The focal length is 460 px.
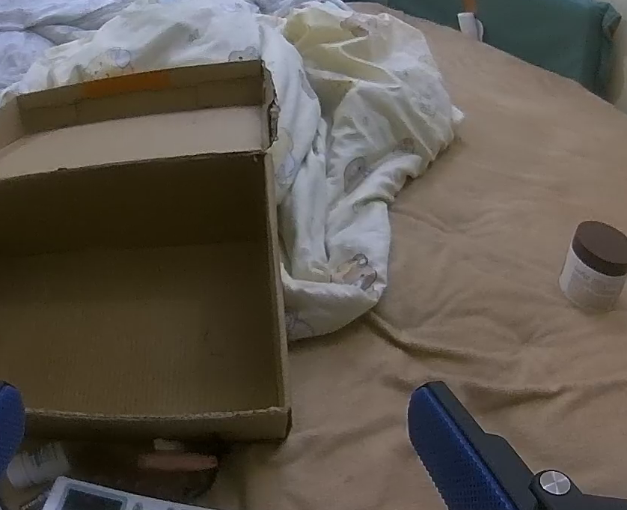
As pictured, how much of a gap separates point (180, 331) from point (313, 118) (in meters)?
0.28

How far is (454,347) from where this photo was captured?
1.159 feet

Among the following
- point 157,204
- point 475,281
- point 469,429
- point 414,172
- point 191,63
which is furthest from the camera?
point 414,172

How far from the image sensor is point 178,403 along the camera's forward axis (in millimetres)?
307

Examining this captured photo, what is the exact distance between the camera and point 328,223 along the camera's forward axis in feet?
1.45

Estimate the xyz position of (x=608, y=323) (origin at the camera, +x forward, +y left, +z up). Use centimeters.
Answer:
(36.9, -28.5, -6.2)

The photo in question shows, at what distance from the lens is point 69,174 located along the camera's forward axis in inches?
11.97

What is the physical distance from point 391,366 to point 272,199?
0.521ft

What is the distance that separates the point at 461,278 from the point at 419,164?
179 millimetres

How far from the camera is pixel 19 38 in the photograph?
726 mm

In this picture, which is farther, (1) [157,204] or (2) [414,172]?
(2) [414,172]

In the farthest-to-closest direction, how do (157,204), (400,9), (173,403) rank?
(400,9), (157,204), (173,403)

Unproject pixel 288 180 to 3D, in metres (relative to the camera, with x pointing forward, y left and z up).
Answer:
(0.431, 0.023, 0.070)

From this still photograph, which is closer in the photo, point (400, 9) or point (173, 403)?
point (173, 403)

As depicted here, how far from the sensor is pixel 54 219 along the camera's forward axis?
13.46 inches

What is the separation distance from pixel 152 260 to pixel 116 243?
37 millimetres

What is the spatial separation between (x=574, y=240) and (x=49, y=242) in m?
0.49

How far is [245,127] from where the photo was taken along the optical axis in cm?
37.7

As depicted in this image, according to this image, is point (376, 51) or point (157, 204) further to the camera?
point (376, 51)

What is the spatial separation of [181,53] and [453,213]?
1.152ft

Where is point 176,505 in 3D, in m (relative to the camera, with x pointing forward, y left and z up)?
(0.236, 0.075, -0.149)

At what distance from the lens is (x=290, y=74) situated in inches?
19.05

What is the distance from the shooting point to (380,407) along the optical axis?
1.048 ft
